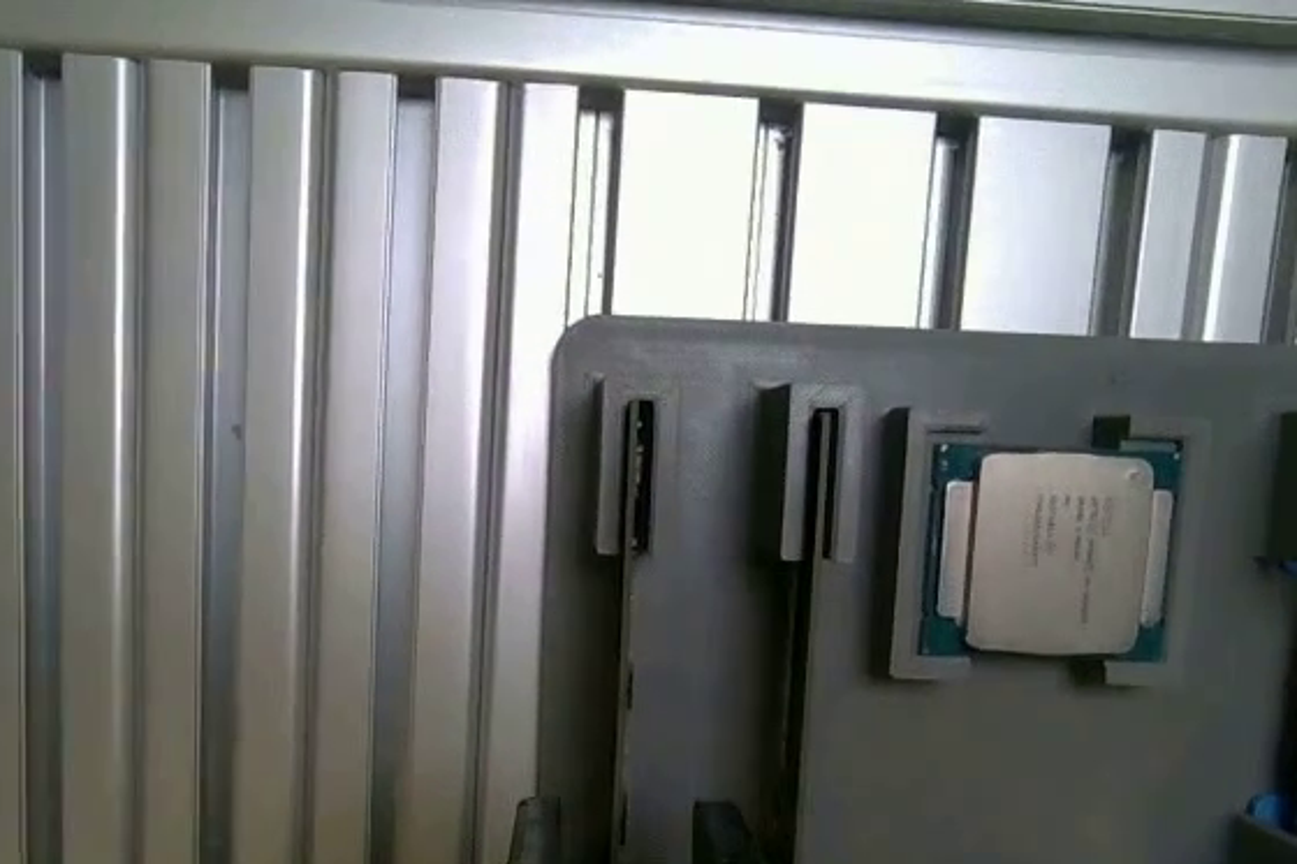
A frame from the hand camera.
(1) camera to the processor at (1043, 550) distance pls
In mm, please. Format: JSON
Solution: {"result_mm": 189}
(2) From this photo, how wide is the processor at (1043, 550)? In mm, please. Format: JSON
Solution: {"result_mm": 51}
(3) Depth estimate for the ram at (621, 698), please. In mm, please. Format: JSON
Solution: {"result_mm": 180}
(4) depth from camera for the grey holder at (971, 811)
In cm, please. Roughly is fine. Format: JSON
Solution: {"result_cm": 21}
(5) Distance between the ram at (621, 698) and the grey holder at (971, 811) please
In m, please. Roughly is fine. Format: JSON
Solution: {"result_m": 0.09}
